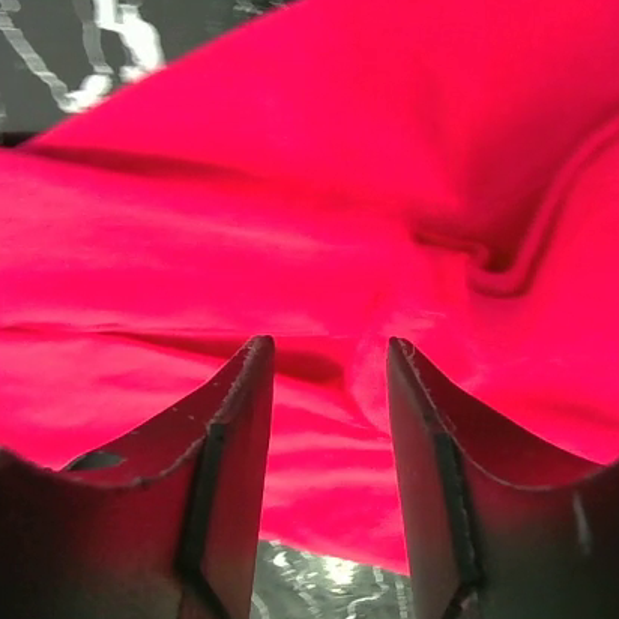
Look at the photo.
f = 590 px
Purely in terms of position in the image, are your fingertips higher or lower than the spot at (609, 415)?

Higher

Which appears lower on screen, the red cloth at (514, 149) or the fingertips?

The fingertips

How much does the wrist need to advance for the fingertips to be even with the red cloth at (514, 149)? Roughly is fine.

4 centimetres

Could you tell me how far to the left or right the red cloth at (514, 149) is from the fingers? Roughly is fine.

Right 5 centimetres

